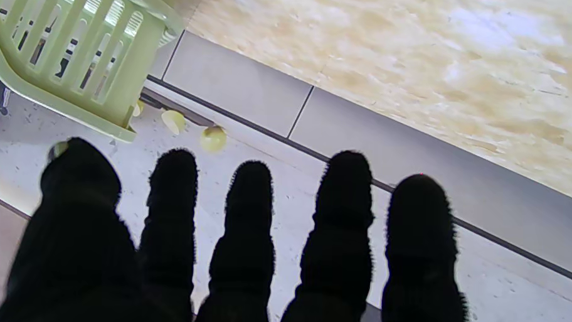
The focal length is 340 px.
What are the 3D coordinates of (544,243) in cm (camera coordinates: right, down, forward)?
(37.0, 12.1, 53.6)

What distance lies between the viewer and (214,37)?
53.2 cm

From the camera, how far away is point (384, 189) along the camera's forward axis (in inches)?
21.55

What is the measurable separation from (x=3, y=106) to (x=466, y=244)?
0.81 m

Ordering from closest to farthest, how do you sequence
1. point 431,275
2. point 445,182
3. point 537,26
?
point 431,275 → point 537,26 → point 445,182

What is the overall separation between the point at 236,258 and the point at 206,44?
20.44 inches

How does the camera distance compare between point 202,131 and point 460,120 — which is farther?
point 202,131

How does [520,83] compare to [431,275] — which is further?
[520,83]

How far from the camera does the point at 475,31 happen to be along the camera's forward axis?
0.26 m

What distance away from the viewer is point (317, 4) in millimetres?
317

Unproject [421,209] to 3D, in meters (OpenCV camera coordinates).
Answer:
(0.038, 0.014, 0.103)

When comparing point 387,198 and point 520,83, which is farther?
point 387,198

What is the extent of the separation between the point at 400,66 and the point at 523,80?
0.337 ft

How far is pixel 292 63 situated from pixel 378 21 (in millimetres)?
196

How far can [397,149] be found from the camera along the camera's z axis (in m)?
0.55

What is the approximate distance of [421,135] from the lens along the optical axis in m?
0.55

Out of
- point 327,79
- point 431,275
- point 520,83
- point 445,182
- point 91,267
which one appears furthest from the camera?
point 445,182

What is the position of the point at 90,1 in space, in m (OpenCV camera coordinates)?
(-0.185, -0.152, 0.310)

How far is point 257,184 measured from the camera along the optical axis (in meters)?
0.13

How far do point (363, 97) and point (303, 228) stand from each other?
0.21 metres

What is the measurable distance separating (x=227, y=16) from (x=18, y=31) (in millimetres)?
232

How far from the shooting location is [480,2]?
233 millimetres

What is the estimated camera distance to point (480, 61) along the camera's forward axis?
0.963ft
